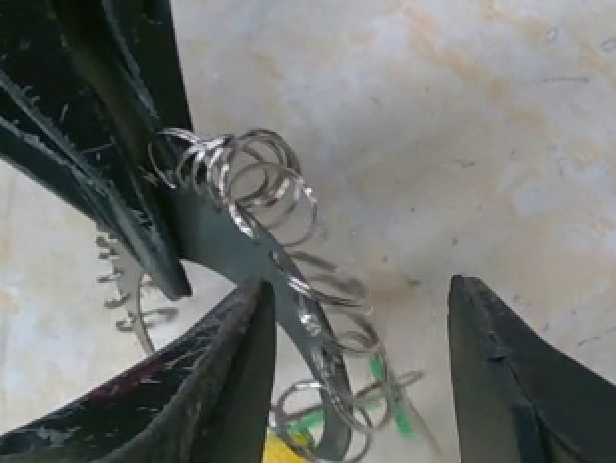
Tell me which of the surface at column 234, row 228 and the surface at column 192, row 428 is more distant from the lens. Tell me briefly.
The surface at column 234, row 228.
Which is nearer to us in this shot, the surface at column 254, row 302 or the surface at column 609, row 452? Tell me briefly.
the surface at column 609, row 452
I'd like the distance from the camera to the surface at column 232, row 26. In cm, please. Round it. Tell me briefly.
35cm.
